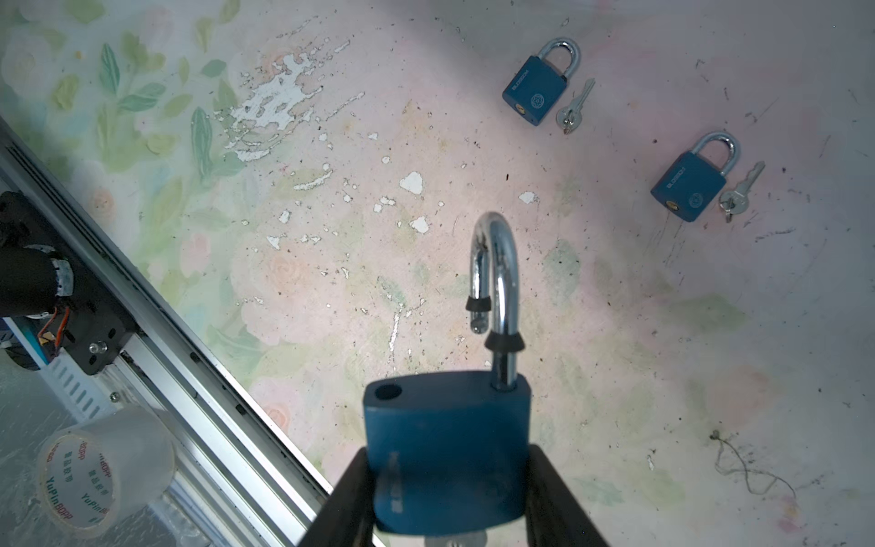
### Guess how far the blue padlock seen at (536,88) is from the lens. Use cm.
24.6 centimetres

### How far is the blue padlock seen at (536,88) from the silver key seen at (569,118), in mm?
36 millimetres

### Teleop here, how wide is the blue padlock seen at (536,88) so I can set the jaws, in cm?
3.8 centimetres

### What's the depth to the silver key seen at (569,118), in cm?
25.4 centimetres

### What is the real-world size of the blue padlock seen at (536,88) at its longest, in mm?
71 millimetres

